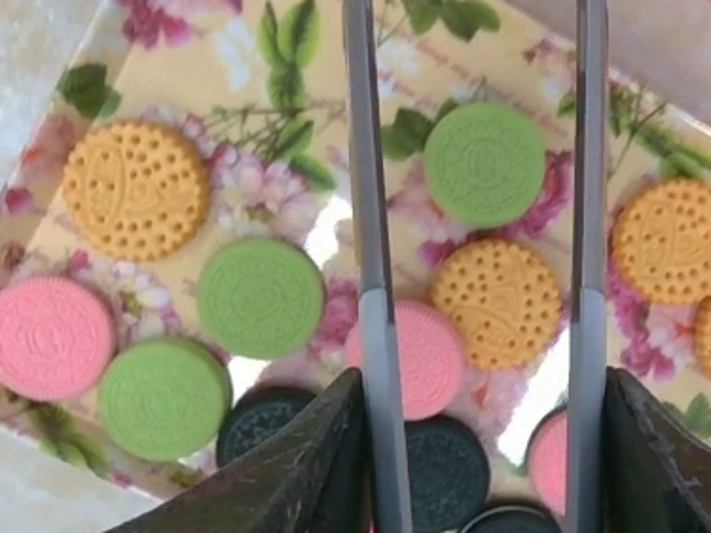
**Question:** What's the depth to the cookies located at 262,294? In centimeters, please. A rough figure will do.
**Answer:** Maybe 30 cm.

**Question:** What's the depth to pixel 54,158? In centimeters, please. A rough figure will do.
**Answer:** Maybe 30 cm.

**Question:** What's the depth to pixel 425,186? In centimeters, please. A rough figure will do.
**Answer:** Maybe 30 cm.

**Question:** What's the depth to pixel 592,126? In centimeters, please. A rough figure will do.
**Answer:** Maybe 14 cm.

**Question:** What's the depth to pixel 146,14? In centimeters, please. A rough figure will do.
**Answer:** Maybe 30 cm.

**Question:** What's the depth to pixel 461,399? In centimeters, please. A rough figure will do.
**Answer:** Maybe 31 cm.

